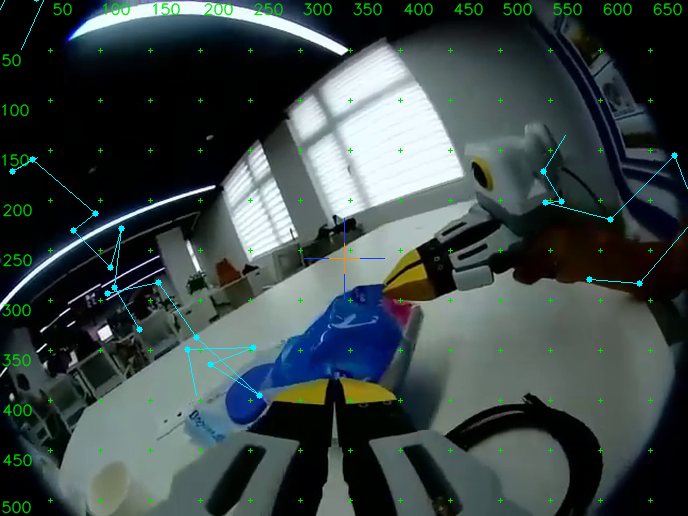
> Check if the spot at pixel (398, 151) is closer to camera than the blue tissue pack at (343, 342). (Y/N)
N
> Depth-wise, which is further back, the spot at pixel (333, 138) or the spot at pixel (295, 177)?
spot at pixel (295, 177)
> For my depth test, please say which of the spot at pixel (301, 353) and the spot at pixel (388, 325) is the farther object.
spot at pixel (388, 325)
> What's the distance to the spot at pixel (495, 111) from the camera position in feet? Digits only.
4.2
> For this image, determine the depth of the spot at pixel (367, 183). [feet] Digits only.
8.2
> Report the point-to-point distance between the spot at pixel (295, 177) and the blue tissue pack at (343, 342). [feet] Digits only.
10.9
